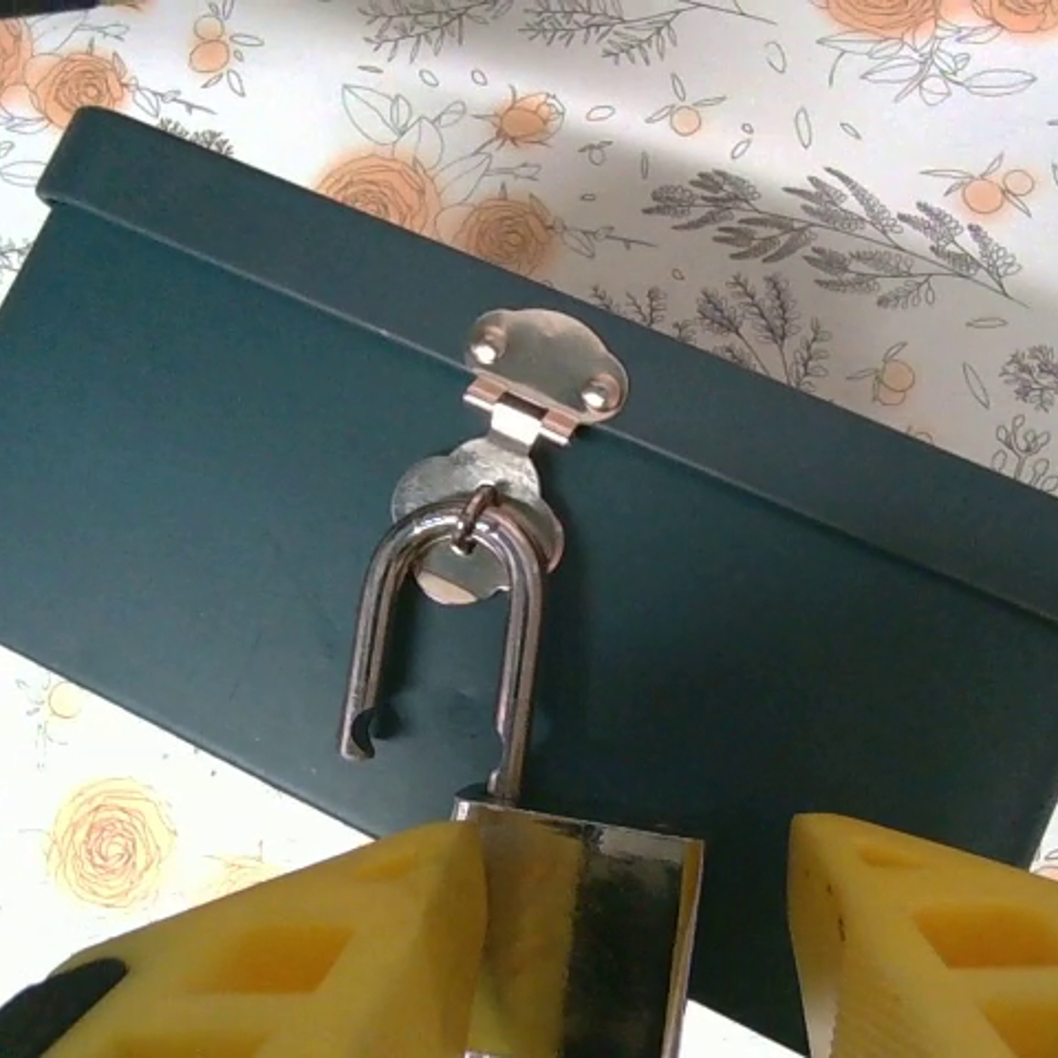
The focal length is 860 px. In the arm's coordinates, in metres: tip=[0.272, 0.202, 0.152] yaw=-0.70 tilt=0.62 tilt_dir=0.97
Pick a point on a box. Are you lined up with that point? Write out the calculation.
Box: at (197, 486)
Going straight down, the gripper lands at: (634, 856)
Error right in the picture ≈ -0.059 m
Error up in the picture ≈ 0.046 m
Picture right, in the arm's axes = (cos(yaw), sin(yaw)) = (cos(-0.70), sin(-0.70)) = (0.765, -0.644)
Picture up, in the arm's axes = (-sin(yaw), cos(yaw)) = (0.644, 0.765)
Move = error right × picture right + error up × picture up = -0.059 × (0.765, -0.644) + 0.046 × (0.644, 0.765) = (-0.016, 0.073) m
Goal = tip + move = (0.272, 0.202) + (-0.016, 0.073) = (0.256, 0.275) m
Distance to move = √((-0.016)² + 0.073²) = 0.075 m
Lined up (within 0.02 m)? 0.075 ≥ 0.02, so no
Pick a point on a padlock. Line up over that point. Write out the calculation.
Padlock: at (574, 918)
Going straight down, the gripper lands at: (634, 856)
Error right in the picture ≈ -0.005 m
Error up in the picture ≈ -0.006 m
Picture right, in the arm's axes = (cos(yaw), sin(yaw)) = (cos(-0.70), sin(-0.70)) = (0.765, -0.644)
Picture up, in the arm's axes = (-sin(yaw), cos(yaw)) = (0.644, 0.765)
Move = error right × picture right + error up × picture up = -0.005 × (0.765, -0.644) + (-0.006) × (0.644, 0.765) = (-0.008, -0.001) m
Goal = tip + move = (0.272, 0.202) + (-0.008, -0.001) = (0.264, 0.201) m
Distance to move = √((-0.008)² + (-0.001)²) = 0.008 m
Lined up already (within 0.02 m)? 0.008 < 0.02, so yes
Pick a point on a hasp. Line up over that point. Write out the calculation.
Hasp: at (541, 373)
Going straight down, the gripper lands at: (634, 856)
Error right in the picture ≈ -0.011 m
Error up in the picture ≈ 0.058 m
Picture right, in the arm's axes = (cos(yaw), sin(yaw)) = (cos(-0.70), sin(-0.70)) = (0.765, -0.644)
Picture up, in the arm's axes = (-sin(yaw), cos(yaw)) = (0.644, 0.765)
Move = error right × picture right + error up × picture up = -0.011 × (0.765, -0.644) + 0.058 × (0.644, 0.765) = (0.029, 0.051) m
Goal = tip + move = (0.272, 0.202) + (0.029, 0.051) = (0.301, 0.253) m
Distance to move = √(0.029² + 0.051²) = 0.059 m
Lined up already (within 0.02 m)? 0.059 ≥ 0.02, so no
